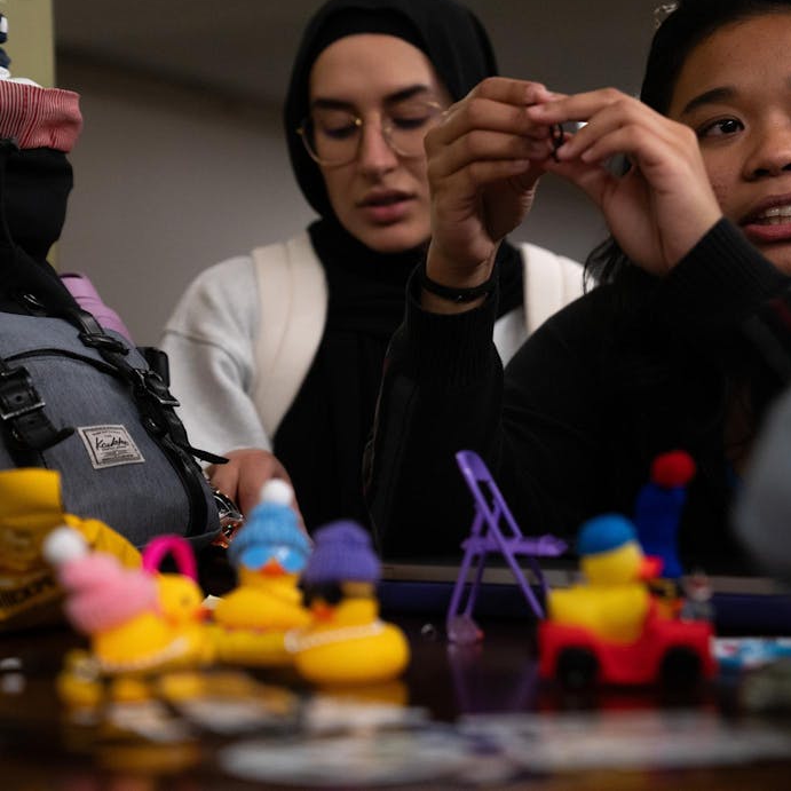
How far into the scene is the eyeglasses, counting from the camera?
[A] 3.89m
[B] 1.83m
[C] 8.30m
B

